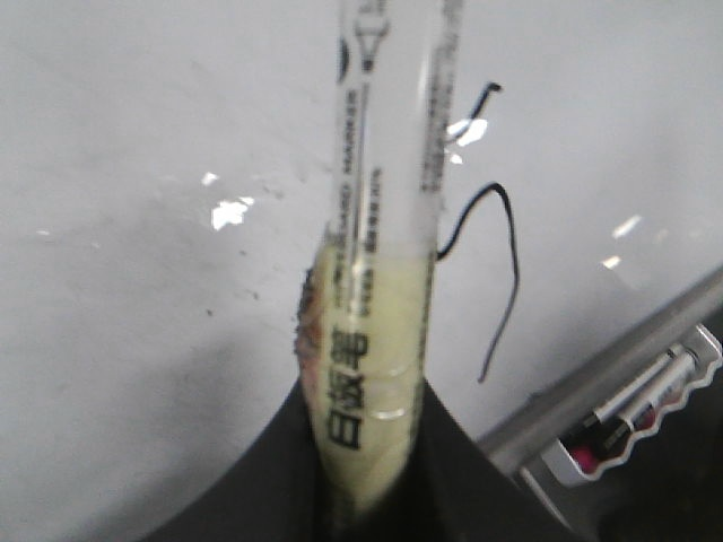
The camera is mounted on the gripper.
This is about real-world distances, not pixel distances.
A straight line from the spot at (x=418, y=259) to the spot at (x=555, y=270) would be 0.168 meters long.
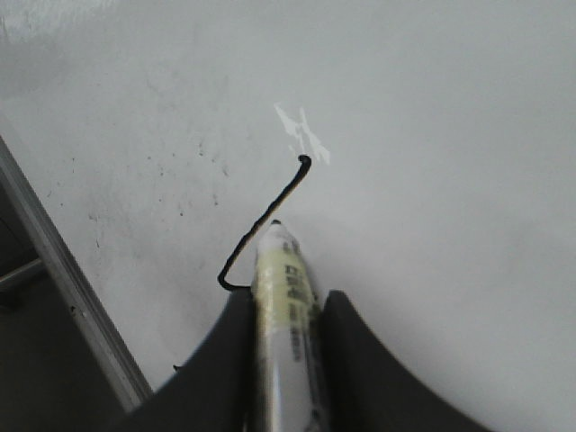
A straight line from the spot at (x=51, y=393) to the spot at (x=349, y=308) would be 1.205 meters long.
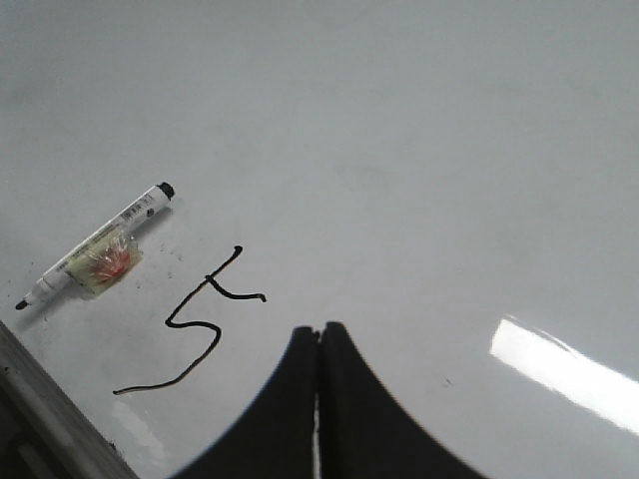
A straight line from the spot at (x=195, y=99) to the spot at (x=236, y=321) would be 0.252 meters long.
